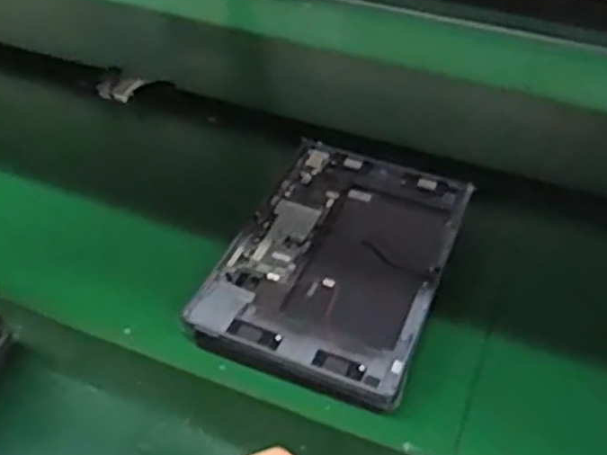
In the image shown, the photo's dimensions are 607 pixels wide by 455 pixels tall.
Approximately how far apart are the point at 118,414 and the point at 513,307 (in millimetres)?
412

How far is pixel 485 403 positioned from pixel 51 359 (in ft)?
1.033

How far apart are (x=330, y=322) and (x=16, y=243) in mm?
273

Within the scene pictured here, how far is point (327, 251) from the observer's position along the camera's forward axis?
1.891 ft

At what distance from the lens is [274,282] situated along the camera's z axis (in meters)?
0.546

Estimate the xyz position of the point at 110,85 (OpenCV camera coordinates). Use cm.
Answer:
(-21.9, -15.9, 77.6)

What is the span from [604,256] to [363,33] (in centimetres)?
47.7

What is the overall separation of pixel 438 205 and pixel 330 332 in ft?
0.617

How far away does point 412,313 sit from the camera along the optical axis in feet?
1.733

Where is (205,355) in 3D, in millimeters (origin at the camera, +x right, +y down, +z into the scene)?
(-75, 98, 518)

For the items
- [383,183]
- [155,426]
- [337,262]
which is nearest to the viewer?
[155,426]

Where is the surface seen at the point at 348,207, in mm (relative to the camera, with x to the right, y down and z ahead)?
(39, -17, 621)

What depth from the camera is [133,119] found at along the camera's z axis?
2.614 feet

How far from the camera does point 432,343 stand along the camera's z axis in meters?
0.539

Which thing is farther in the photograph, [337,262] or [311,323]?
[337,262]

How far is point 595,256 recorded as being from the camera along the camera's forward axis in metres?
0.676

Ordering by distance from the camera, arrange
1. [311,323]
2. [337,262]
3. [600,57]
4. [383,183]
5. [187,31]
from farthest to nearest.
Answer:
1. [187,31]
2. [600,57]
3. [383,183]
4. [337,262]
5. [311,323]

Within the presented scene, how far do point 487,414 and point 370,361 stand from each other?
0.091m

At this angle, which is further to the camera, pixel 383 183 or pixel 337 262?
pixel 383 183

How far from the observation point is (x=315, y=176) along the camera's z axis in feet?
2.126

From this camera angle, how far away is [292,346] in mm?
498

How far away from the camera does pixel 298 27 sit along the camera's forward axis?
3.311 ft

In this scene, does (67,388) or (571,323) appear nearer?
(67,388)
